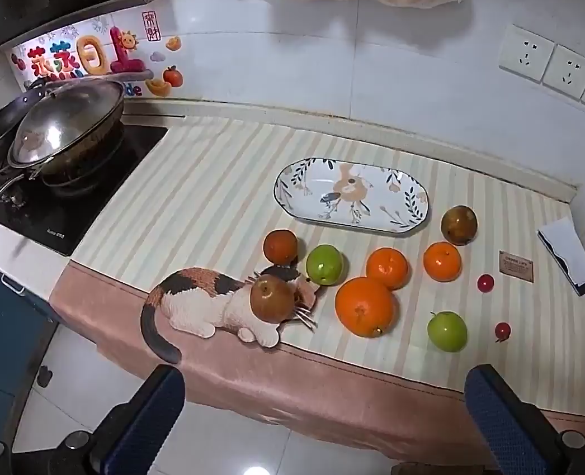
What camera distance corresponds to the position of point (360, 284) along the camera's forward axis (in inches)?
18.32

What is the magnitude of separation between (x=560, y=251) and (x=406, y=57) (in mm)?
467

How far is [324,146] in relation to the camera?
71.2 cm

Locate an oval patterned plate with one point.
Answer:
[352,198]

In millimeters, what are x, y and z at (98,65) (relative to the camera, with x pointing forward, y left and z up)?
(764, 550, 491)

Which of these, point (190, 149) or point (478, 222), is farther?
point (190, 149)

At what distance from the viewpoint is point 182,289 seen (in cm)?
52.2

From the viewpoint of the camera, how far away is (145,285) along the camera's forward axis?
53.1 cm

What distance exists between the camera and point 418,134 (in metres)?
0.664

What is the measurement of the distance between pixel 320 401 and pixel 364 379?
0.068m

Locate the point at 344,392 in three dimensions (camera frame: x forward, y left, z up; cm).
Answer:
(41.5, -6.6, -20.3)

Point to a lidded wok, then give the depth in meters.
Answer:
(64, 128), 0.569 meters

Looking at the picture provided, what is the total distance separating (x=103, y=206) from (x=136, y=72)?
0.383 meters

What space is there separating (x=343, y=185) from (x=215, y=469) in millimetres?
1039

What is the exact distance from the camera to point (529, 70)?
44.6cm

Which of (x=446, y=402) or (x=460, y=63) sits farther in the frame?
(x=460, y=63)

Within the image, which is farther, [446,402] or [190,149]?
[190,149]

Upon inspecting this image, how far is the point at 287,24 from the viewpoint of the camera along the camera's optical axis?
1.852 ft

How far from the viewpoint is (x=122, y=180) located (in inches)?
27.08
